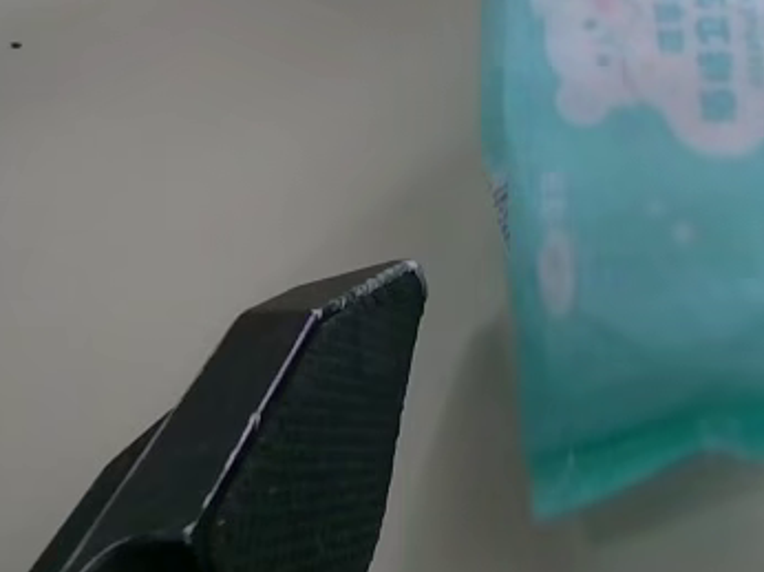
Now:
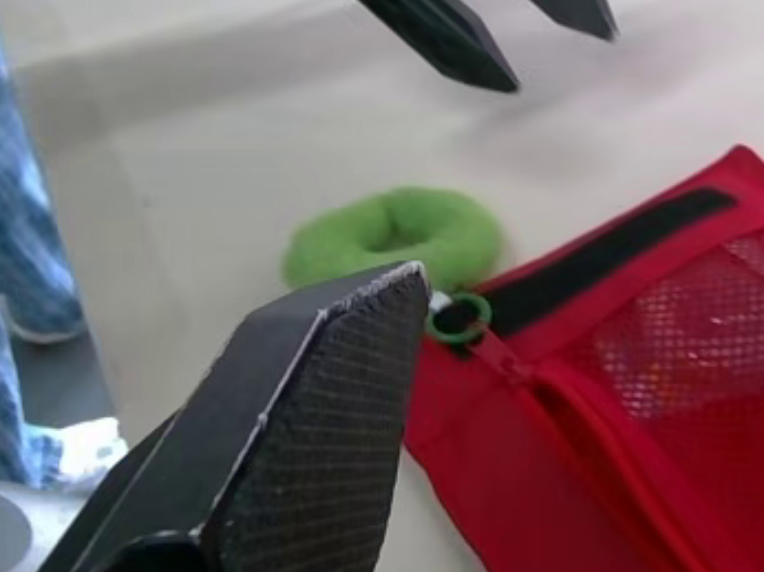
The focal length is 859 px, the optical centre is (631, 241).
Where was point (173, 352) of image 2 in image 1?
out of view
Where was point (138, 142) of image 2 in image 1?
out of view
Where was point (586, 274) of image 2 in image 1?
out of view
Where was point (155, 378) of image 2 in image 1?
out of view
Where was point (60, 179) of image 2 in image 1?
out of view
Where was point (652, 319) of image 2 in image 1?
out of view
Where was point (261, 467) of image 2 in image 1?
on the gripper
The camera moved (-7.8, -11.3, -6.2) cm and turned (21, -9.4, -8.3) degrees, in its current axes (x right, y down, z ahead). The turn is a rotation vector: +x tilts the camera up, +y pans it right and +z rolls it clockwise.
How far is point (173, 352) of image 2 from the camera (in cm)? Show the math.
Same point in image 1: out of view, so can't triangulate
Depth: about 29.4 cm
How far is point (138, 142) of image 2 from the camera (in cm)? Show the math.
Same point in image 1: out of view, so can't triangulate
Depth: about 37.7 cm
